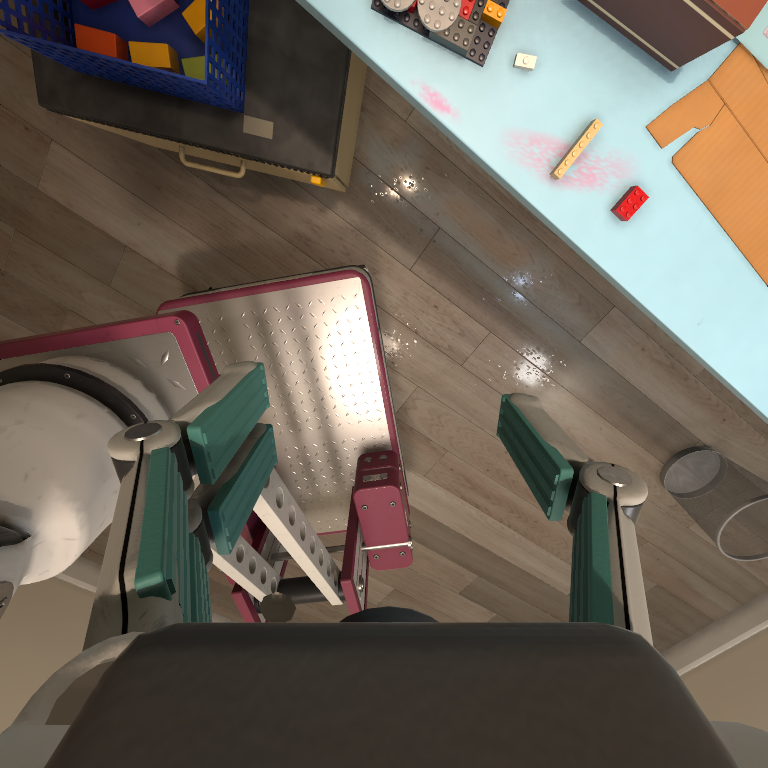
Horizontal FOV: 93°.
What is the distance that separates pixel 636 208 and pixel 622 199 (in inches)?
0.57

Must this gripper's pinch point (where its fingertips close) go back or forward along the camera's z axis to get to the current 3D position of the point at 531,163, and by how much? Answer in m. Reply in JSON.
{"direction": "forward", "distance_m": 0.183}

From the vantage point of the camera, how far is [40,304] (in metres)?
1.107

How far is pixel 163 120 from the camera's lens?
0.619m

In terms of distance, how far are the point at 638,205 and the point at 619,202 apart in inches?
0.60

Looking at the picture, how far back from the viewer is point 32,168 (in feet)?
3.153

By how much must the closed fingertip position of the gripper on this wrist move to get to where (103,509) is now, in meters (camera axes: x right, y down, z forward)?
(-0.227, 0.085, 0.160)

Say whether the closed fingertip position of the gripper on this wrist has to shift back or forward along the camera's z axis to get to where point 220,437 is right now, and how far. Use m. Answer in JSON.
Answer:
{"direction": "back", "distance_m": 0.032}

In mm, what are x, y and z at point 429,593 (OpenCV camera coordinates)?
(204, 941, 1621)

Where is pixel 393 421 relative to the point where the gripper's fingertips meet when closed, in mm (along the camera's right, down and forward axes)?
(26, 88, 871)

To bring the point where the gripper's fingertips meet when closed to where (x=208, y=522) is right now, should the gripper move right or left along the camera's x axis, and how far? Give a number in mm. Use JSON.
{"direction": "left", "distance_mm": 53}

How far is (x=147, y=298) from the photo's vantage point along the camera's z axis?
1098 mm

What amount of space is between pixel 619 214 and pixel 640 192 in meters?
0.021

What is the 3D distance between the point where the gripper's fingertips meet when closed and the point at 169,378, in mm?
308

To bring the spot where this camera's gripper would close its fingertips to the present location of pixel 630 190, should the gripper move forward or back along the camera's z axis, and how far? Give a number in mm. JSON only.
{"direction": "forward", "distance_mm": 187}

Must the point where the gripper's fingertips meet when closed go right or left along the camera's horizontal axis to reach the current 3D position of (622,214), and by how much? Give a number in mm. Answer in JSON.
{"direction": "right", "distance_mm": 213}

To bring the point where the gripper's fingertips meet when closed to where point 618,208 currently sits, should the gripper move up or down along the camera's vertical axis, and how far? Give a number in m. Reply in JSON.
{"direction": "up", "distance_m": 0.172}

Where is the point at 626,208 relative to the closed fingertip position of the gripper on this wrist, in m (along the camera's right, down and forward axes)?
(0.215, -0.172, 0.189)

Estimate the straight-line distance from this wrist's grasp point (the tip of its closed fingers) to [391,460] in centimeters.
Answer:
87.0

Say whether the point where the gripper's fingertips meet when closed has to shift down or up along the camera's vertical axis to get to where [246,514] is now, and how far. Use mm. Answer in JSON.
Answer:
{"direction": "down", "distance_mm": 26}
